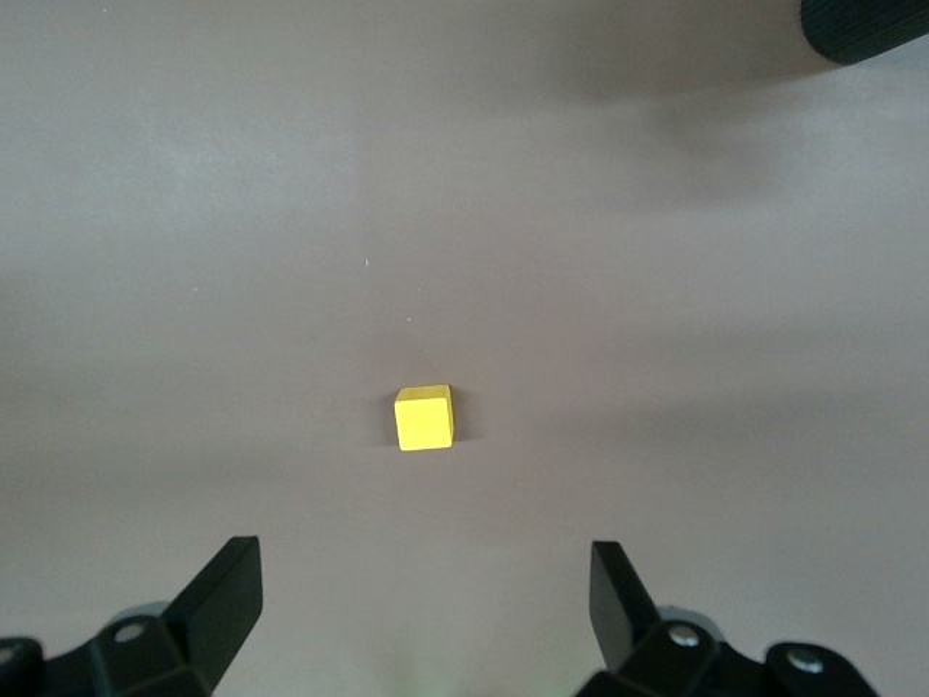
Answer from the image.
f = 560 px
Q1. is it lined up with the yellow block within 3 centimeters or not
A1. No.

Q2. Would a 50 centimeters advance of the TCP along its approach vector fall short of the yellow block?
A2. No.

